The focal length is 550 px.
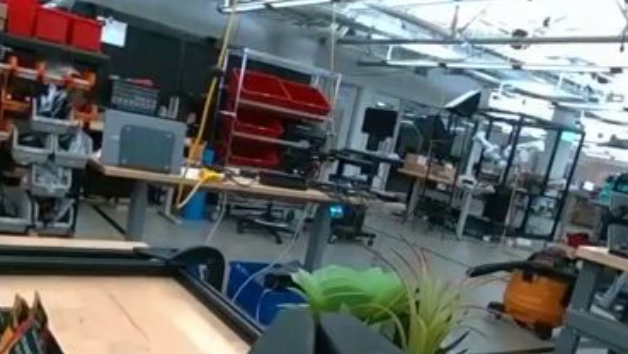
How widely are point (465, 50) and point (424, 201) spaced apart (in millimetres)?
1420

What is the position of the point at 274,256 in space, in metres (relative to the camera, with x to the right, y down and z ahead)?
(-0.278, 0.555, 3.808)

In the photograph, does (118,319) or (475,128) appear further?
(475,128)

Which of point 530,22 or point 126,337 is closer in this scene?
point 126,337

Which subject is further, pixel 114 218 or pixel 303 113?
pixel 303 113

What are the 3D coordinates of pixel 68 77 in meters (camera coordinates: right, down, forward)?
(-0.910, -0.370, 2.002)

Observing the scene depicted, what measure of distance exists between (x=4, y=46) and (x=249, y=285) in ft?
5.548

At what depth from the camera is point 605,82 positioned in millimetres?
5065

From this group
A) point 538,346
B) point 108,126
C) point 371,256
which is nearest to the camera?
point 108,126

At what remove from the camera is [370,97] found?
5.397m

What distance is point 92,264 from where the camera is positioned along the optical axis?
72.4 cm

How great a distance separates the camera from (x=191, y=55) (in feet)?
13.070

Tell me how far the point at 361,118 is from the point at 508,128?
133.3 centimetres

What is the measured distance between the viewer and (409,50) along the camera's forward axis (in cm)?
535.2

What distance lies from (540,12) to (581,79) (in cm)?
67.8

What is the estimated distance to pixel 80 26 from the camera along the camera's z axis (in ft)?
6.691

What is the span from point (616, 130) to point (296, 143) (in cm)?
280.4

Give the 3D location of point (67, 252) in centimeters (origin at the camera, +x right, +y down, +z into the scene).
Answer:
(-35.0, 10.6, 74.4)

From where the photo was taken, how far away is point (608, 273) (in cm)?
272.8

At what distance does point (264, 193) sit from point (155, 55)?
1803 mm

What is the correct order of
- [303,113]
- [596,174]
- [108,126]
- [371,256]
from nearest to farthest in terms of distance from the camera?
[108,126] < [371,256] < [303,113] < [596,174]

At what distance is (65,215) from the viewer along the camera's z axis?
7.022 feet

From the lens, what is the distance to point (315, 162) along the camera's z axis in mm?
4323
